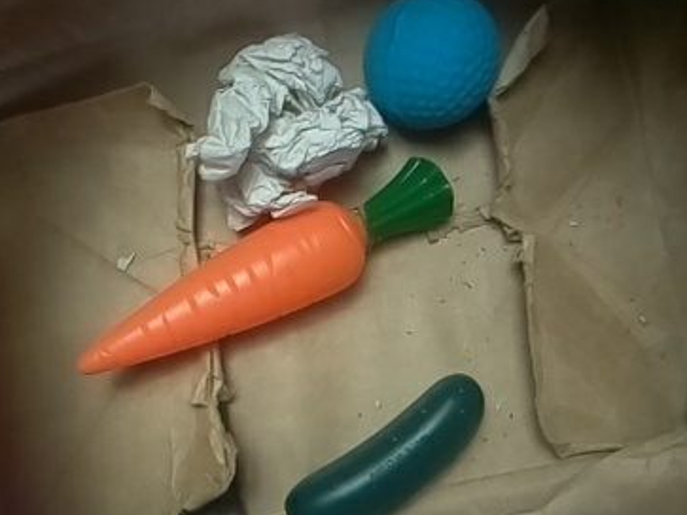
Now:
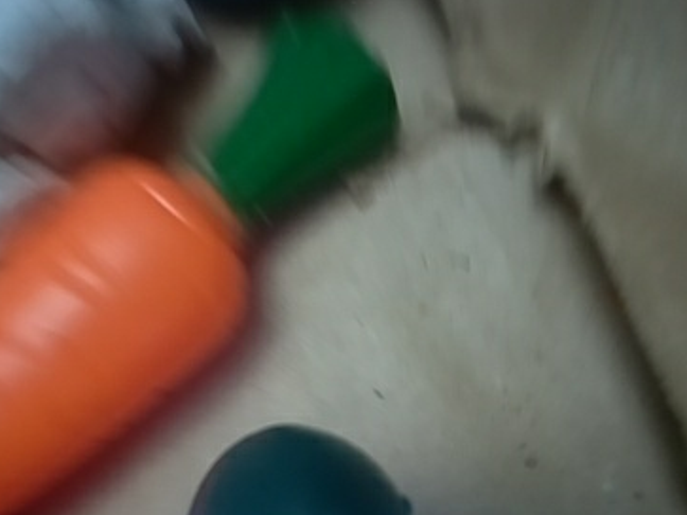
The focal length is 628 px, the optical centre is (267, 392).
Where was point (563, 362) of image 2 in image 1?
[496, 345]
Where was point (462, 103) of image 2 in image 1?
[491, 215]
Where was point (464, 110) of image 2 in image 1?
[492, 218]
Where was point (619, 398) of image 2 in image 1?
[516, 370]
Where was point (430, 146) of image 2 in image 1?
[471, 228]
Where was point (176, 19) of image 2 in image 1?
[380, 140]
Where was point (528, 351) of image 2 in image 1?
[483, 335]
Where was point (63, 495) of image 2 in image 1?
[250, 333]
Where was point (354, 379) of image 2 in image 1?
[401, 323]
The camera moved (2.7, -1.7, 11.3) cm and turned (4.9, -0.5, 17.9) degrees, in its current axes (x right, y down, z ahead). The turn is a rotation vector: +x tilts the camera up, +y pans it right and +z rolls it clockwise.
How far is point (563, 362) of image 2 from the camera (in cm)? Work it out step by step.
Same point in image 1: (496, 345)
Lens distortion: small
Corrected for the turn = (496, 345) rotated by (-4.9, 0.5, -17.9) degrees = (483, 329)
Disparity in x = 483 − 563 = -80 px
Pixels from centre = 483 − 267 = 216 px
Depth = (focal length × move right − pixels from centre × move ahead) ÷ disparity = (628 × 2.7 − 216 × 11.3) ÷ (-80) = (1695.6 − 2440.8) ÷ (-80) = -745.2 ÷ (-80) = 9.3 cm
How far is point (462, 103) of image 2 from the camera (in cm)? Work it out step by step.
Same point in image 1: (491, 215)
Lens distortion: small
Corrected for the turn = (491, 215) rotated by (-4.9, 0.5, -17.9) degrees = (436, 211)
Disparity in y = 211 − 103 = 108 px
Pixels from centre = 211 − 392 = -181 px
Depth = (focal length × move down − pixels from centre × move ahead) ÷ disparity = (628 × (-1.7) − (-181) × 11.3) ÷ 108 = (-1067.6 − (-2045.3)) ÷ 108 = 977.7 ÷ 108 = 9.1 cm
